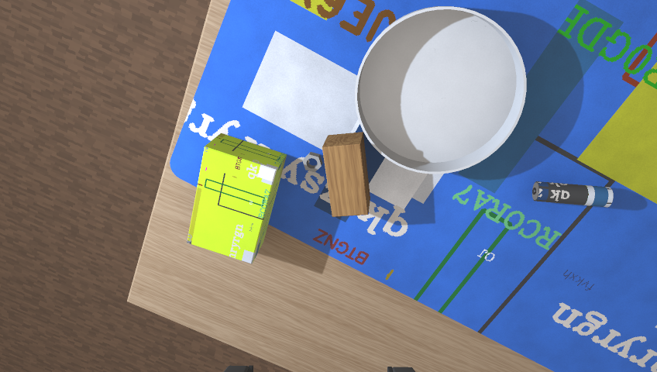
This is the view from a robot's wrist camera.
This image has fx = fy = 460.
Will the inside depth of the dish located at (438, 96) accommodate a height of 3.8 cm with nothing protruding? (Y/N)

N.

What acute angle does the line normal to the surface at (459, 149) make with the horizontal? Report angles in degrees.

90

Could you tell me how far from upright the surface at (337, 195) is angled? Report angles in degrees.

90

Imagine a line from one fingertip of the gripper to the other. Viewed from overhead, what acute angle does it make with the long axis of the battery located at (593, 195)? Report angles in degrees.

1

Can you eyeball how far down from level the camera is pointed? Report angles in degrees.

66

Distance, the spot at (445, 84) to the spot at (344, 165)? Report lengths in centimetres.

8.8

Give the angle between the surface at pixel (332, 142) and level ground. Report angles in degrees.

89

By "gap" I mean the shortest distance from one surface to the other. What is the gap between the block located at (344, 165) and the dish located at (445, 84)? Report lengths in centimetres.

0.4

